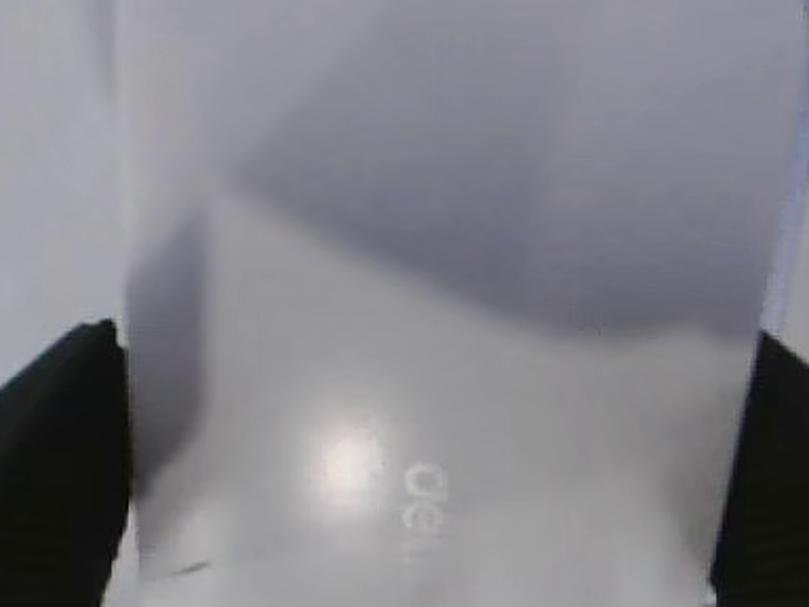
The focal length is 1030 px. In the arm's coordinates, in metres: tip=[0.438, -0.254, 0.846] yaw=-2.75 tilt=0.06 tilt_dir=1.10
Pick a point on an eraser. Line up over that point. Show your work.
Eraser: at (454, 289)
Going straight down, the gripper lands at: (403, 384)
Offset right in the picture ≈ 0.005 m
Offset up in the picture ≈ 0.022 m
Picture right, in the arm's axes = (cos(yaw), sin(yaw)) = (cos(-2.75), sin(-2.75)) = (-0.924, -0.382)
Picture up, in the arm's axes = (-sin(yaw), cos(yaw)) = (0.382, -0.924)
Move = offset right × picture right + offset up × picture up = 0.005 × (-0.924, -0.382) + 0.022 × (0.382, -0.924) = (0.004, -0.022) m
Target = tip + move = (0.438, -0.254) + (0.004, -0.022) = (0.442, -0.276) m
Distance to move = √(0.004² + (-0.022)²) = 0.022 m
Lined up before moving (within 0.02 m)? 0.022 ≥ 0.02, so no
